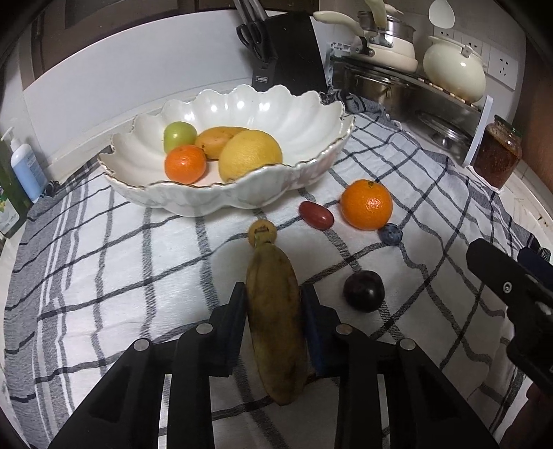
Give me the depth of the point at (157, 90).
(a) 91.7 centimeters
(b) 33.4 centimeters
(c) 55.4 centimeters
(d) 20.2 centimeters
b
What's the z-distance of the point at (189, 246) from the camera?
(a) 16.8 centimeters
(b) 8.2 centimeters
a
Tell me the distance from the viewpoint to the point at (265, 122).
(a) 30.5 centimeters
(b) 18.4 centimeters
a
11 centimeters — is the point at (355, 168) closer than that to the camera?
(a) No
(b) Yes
a
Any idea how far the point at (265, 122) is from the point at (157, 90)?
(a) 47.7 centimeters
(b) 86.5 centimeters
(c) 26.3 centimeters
c
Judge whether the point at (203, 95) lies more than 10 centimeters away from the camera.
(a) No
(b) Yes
b
